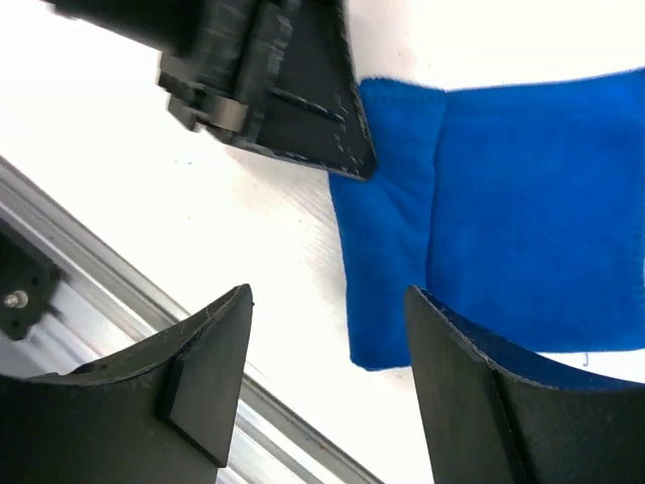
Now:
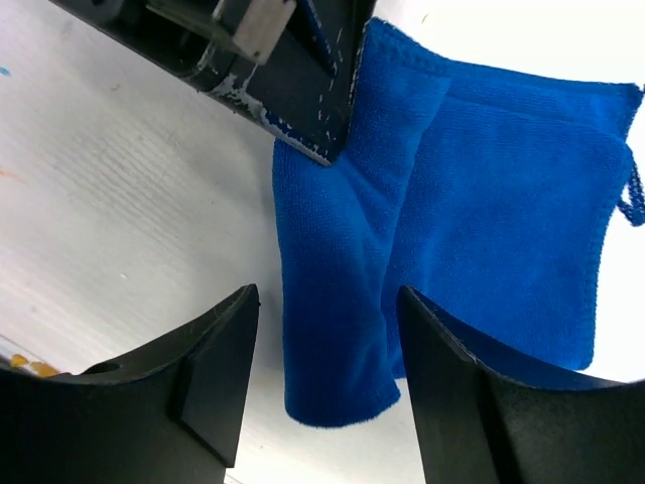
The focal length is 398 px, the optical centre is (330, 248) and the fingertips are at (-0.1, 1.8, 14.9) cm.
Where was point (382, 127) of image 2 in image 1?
[395, 149]
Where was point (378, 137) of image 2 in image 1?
[395, 156]
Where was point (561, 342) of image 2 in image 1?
[614, 316]
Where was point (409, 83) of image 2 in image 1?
[405, 115]
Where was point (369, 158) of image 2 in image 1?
[396, 172]
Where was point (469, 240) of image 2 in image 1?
[502, 227]
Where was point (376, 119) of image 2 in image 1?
[390, 144]
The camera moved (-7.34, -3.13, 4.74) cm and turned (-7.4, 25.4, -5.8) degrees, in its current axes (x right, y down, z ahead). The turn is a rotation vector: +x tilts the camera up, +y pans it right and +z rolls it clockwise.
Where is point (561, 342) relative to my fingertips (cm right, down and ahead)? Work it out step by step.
Same point in image 1: (614, 316)
Lens distortion: small
With the camera's turn undone = (614, 316) rotated by (7.4, -25.4, 5.8) degrees = (395, 271)
Disparity in x = 395 − 561 = -166 px
Pixels from centre = 395 − 330 = 65 px
Depth = (focal length × move right − pixels from centre × move ahead) ÷ disparity = (398 × (-7.34) − 65 × 4.74) ÷ (-166) = (-2921.32 − 308.1) ÷ (-166) = -3229.42 ÷ (-166) = 19.5 cm
Right of the camera ≈ 11.5 cm
Down from the camera ≈ 4.7 cm
Offset = (right, down, depth) − fingertips = (11.5, 4.7, 19.5) − (-0.1, 1.8, 14.9) = (11.6, 2.9, 4.6) cm
Would the fingertips close on that exact spot? no
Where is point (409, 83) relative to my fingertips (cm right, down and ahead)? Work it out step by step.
Same point in image 1: (405, 115)
Lens distortion: small
With the camera's turn undone = (405, 115) rotated by (7.4, -25.4, 5.8) degrees = (242, 53)
Disparity in x = 242 − 409 = -167 px
Pixels from centre = 242 − 330 = -88 px
Depth = (focal length × move right − pixels from centre × move ahead) ÷ disparity = (398 × (-7.34) − (-88) × 4.74) ÷ (-167) = (-2921.32 − (-417.12)) ÷ (-167) = -2504.2 ÷ (-167) = 15.0 cm
Right of the camera = (x − centre x) × depth ÷ focal length = (409 − 330) × 15.0 ÷ 398 = 3.0 cm
Down from the camera = (y − centre y) × depth ÷ focal length = (83 − 248) × 15.0 ÷ 398 = -6.2 cm
Offset = (right, down, depth) − fingertips = (3.0, -6.2, 15.0) − (-0.1, 1.8, 14.9) = (3.1, -8.0, 0.1) cm
Would the fingertips close on that exact spot? no
